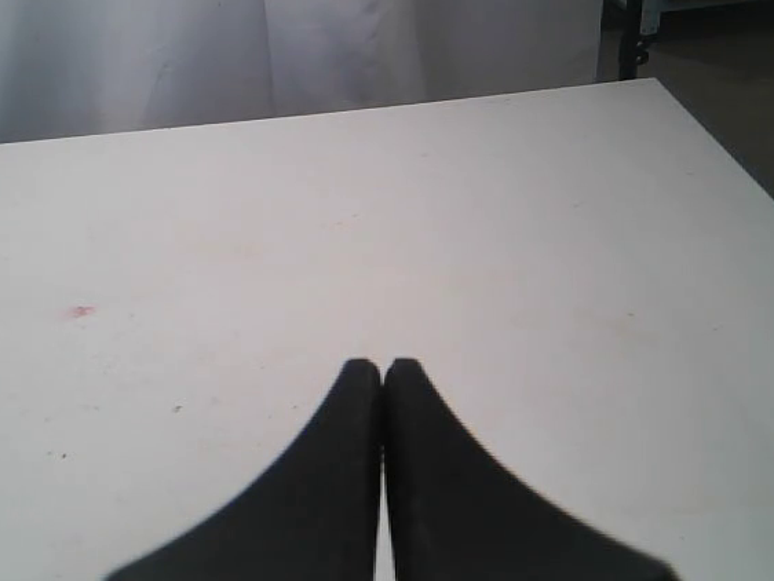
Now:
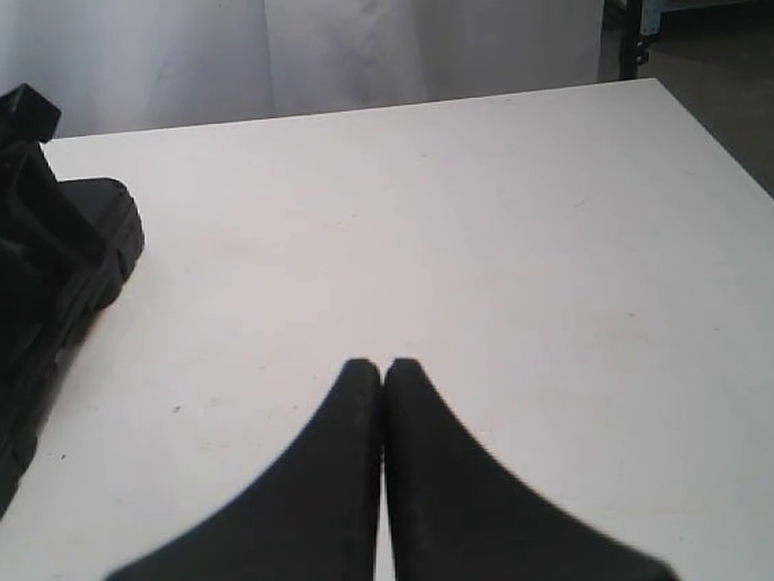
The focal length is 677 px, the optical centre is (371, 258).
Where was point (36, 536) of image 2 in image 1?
[34, 535]
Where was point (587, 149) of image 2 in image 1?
[587, 148]
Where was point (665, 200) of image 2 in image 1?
[665, 199]
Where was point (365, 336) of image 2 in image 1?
[365, 335]
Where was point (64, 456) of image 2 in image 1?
[62, 455]
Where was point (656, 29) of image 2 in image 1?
[655, 29]
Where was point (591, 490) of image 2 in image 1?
[591, 490]
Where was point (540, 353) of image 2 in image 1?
[540, 352]
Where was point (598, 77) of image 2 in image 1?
[597, 77]
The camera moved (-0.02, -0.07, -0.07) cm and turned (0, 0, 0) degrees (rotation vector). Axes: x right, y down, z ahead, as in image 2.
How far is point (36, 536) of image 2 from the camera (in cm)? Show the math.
Match in image 1: (34, 535)
Lens distortion: small
Without the rotation = (34, 535) rotated by (0, 0, 0) degrees = (34, 535)
Shift in x = 34 - 36 = -2 px, too small to triangulate
Estimated depth ≈ 31.0 cm
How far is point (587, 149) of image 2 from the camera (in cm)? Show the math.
Match in image 1: (587, 148)
Lens distortion: small
Without the rotation = (587, 148) rotated by (0, 0, 0) degrees = (587, 148)
Shift in y = 148 - 149 = -1 px, too small to triangulate
Estimated depth ≈ 56.0 cm
